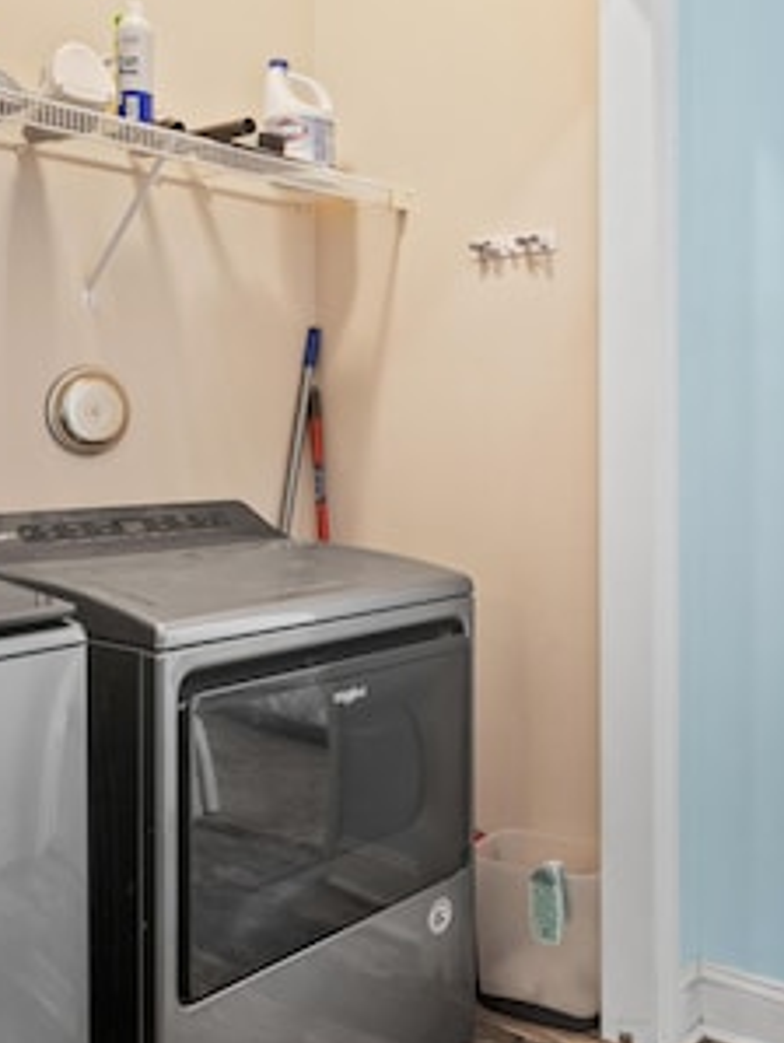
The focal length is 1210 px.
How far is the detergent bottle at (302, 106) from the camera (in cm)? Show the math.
Opposite edges: (287, 60), (288, 157)
Real size ~ 18.9 cm
Size in pixels = sqrt((288 - 287)**2 + (157 - 60)**2) = 97 px
Distance from the camera = focal length * real size / size in pixels = 1210 * 18.9 / 97 = 235.8 cm
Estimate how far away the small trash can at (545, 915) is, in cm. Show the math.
Opposite edges: (537, 832), (537, 1011)
Real size ~ 33.9 cm
Size in pixels = 1011 - 832 = 179 px
Distance from the camera = focal length * real size / size in pixels = 1210 * 33.9 / 179 = 229.2 cm
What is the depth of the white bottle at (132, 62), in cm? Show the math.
Opposite edges: (132, 2), (135, 122)
Real size ~ 20.9 cm
Size in pixels = sqrt((135 - 132)**2 + (122 - 2)**2) = 120 px
Distance from the camera = focal length * real size / size in pixels = 1210 * 20.9 / 120 = 210.7 cm
